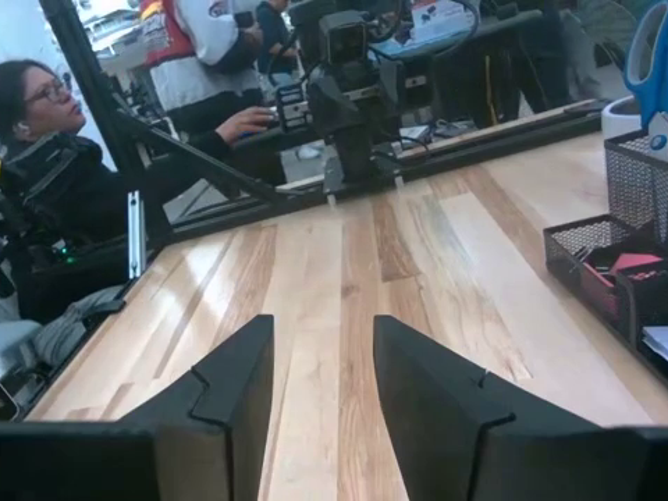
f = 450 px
Prompt: Do I correct left or right to get aligned with the blue-handled scissors near (658, 88)?
Response: Right

Prompt: I'm the arm. In my wrist camera, how far is the blue-handled scissors near (658, 88) above or below where I'm pointing? A rough figure will do.
Response: Up 5 centimetres

Prompt: Tell me how far into the scene the blue-handled scissors near (658, 88) sits, measured from the camera. A rough figure will do.
Response: 33 centimetres

